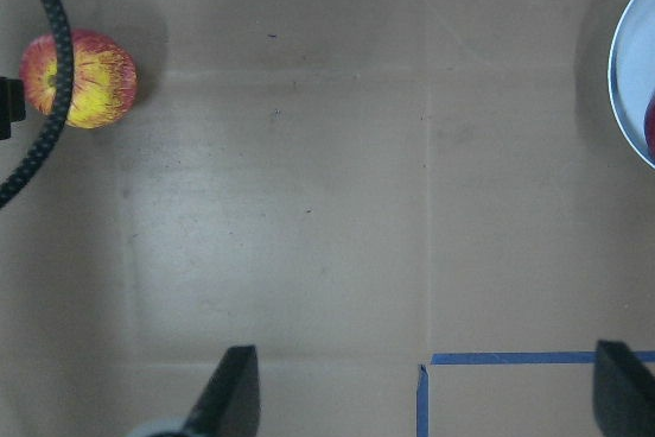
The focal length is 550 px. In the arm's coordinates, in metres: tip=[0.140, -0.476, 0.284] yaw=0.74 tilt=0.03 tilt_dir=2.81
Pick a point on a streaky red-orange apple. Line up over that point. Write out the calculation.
Streaky red-orange apple: at (103, 68)
Going straight down, the gripper lands at: (405, 204)
Error right in the picture ~ -0.207 m
Error up in the picture ~ 0.109 m
Picture right, in the arm's axes = (cos(yaw), sin(yaw)) = (cos(0.74), sin(0.74)) = (0.738, 0.674)
Picture up, in the arm's axes = (-sin(yaw), cos(yaw)) = (-0.674, 0.738)
Move = error right * picture right + error up * picture up = -0.207 * (0.738, 0.674) + 0.109 * (-0.674, 0.738) = (-0.226, -0.059) m
Target = tip + move = (0.140, -0.476) + (-0.226, -0.059) = (-0.086, -0.535) m
Distance to move = sqrt((-0.226)**2 + (-0.059)**2) = 0.234 m
Lined up to begin with (within 0.02 m)? 0.234 >= 0.02, so no
